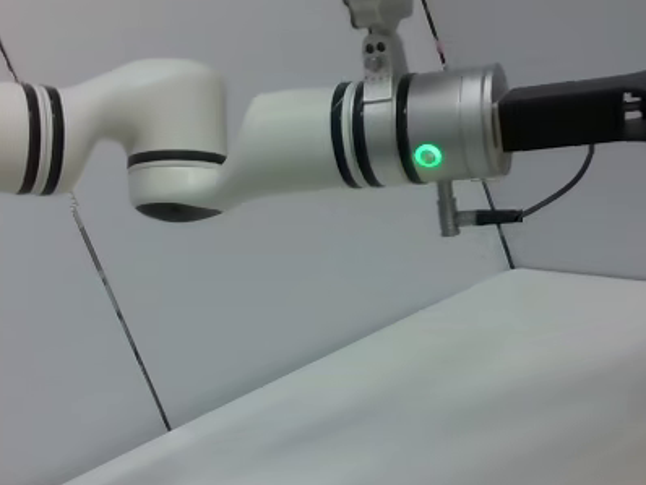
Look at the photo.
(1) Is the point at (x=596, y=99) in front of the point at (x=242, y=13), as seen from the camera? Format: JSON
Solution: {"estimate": true}
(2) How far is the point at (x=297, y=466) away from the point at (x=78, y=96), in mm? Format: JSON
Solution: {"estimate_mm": 322}
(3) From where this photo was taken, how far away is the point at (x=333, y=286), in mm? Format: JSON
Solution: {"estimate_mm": 1001}
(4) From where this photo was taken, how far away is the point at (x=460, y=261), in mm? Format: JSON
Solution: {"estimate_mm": 1044}
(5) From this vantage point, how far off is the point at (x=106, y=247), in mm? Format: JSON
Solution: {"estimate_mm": 924}
